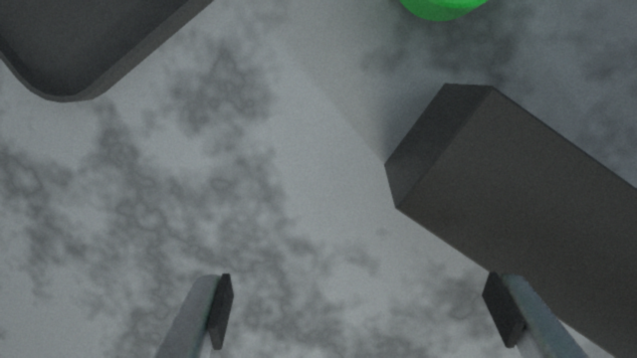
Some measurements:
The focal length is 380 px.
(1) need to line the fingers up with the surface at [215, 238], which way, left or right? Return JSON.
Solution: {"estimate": "left"}
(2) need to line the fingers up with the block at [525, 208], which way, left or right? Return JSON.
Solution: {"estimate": "right"}
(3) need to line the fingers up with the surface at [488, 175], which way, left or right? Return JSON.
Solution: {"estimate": "right"}
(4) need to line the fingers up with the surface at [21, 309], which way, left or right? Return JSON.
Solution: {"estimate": "left"}
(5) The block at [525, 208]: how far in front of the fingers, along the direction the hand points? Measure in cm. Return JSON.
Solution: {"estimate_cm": 2.4}
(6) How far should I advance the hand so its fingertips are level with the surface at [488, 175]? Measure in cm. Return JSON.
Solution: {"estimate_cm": 2.8}
